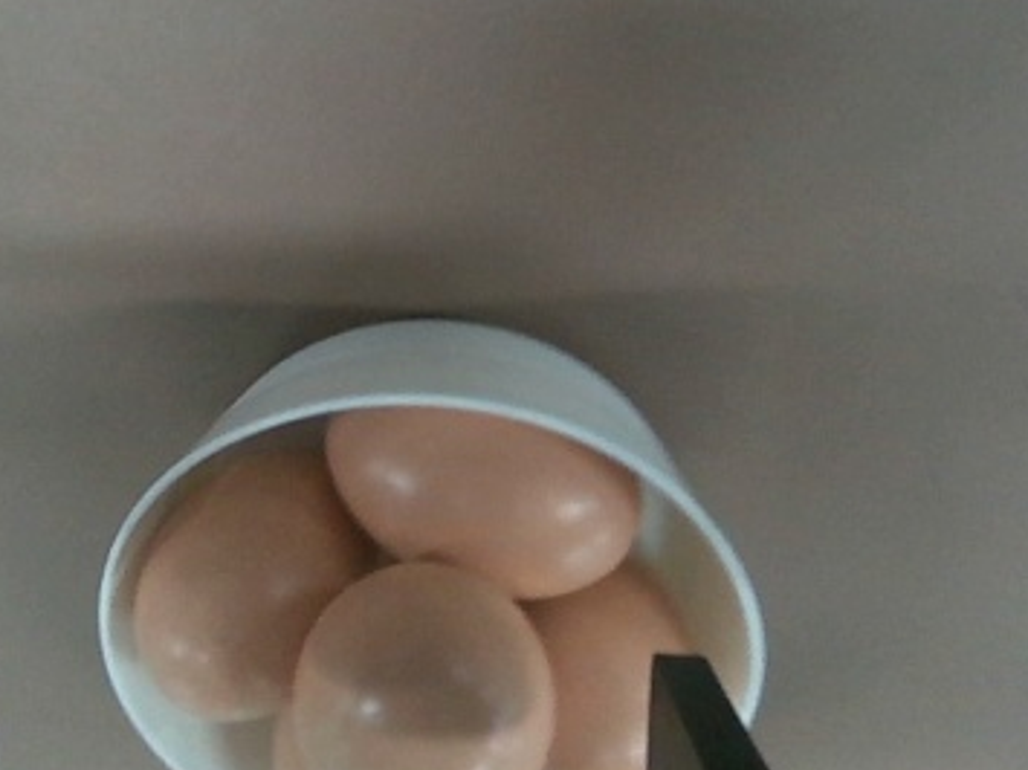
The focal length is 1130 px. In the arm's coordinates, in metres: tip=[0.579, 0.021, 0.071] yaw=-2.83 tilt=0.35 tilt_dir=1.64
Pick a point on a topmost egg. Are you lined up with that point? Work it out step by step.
Topmost egg: at (427, 690)
Going straight down, the gripper lands at: (357, 526)
Error right in the picture ~ 0.013 m
Error up in the picture ~ -0.017 m
Picture right, in the arm's axes = (cos(yaw), sin(yaw)) = (cos(-2.83), sin(-2.83)) = (-0.952, -0.307)
Picture up, in the arm's axes = (-sin(yaw), cos(yaw)) = (0.307, -0.952)
Move = error right * picture right + error up * picture up = 0.013 * (-0.952, -0.307) + (-0.017) * (0.307, -0.952) = (-0.018, 0.012) m
New position = tip + move = (0.579, 0.021) + (-0.018, 0.012) = (0.561, 0.033) m
Length of the move = sqrt((-0.018)**2 + 0.012**2) = 0.022 m
Lined up (within 0.02 m)? 0.022 >= 0.02, so no
